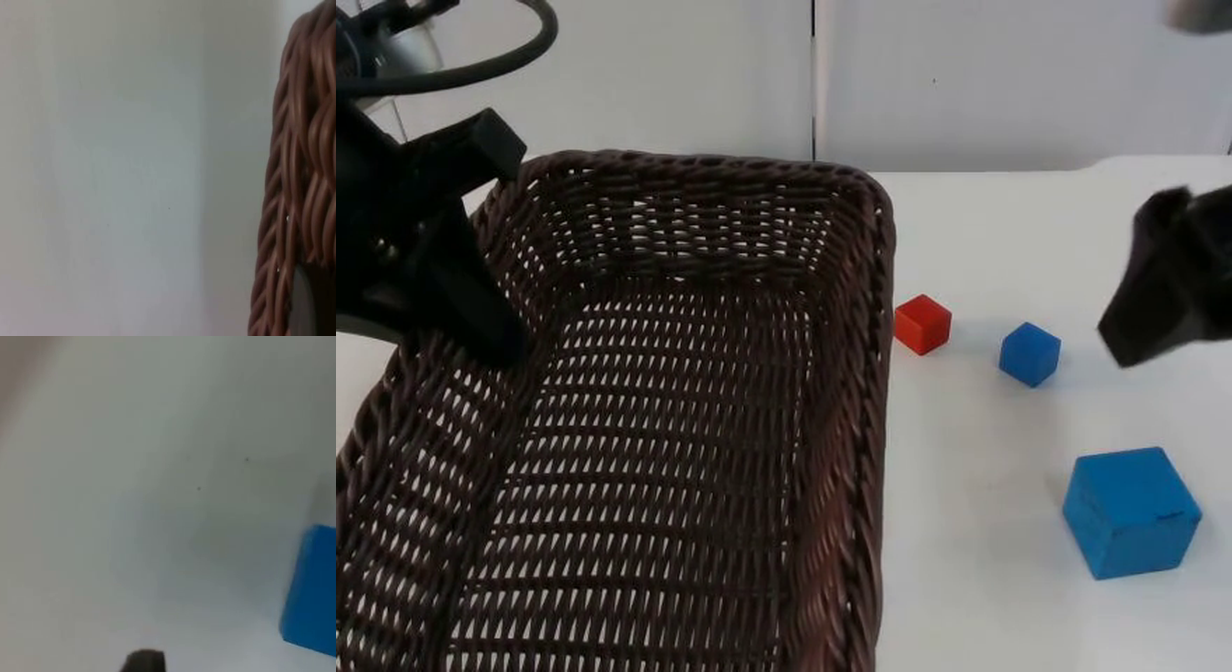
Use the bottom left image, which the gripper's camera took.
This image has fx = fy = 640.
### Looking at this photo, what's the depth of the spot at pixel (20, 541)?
It's 313 millimetres away.

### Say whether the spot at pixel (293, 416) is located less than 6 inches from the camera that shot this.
no

